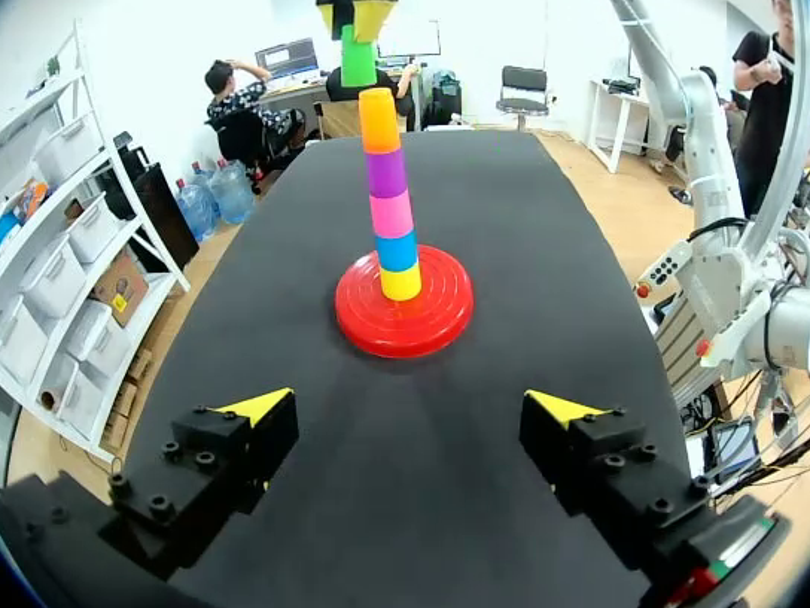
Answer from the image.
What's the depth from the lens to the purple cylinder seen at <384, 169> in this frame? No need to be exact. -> About 26cm.
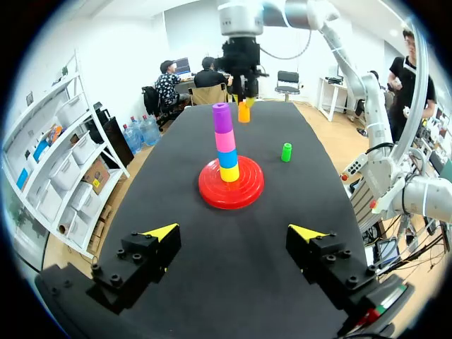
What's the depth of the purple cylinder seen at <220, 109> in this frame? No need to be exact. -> About 25cm.
